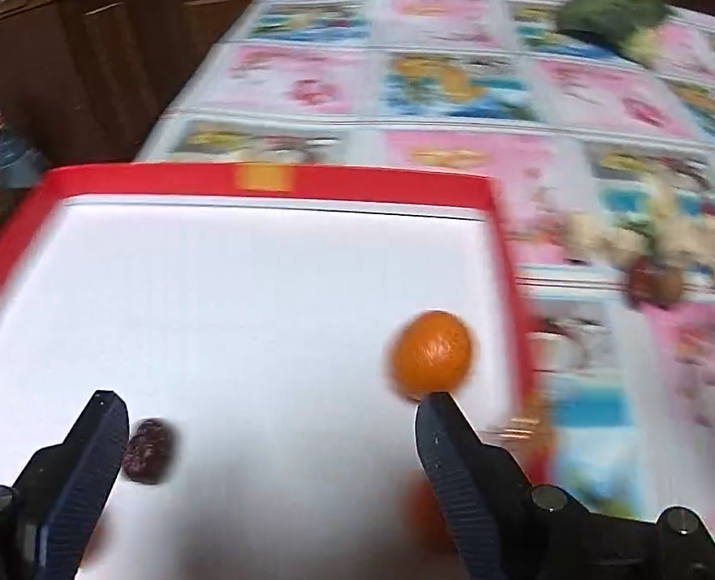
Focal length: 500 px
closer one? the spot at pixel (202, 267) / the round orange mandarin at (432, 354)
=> round orange mandarin at (432, 354)
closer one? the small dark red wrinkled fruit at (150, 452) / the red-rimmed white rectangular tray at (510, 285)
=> small dark red wrinkled fruit
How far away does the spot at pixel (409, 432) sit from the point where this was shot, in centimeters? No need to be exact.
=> 19
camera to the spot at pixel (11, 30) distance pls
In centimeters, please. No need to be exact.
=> 106
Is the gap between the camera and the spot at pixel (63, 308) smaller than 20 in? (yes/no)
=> yes
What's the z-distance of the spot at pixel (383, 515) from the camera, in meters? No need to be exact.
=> 0.17
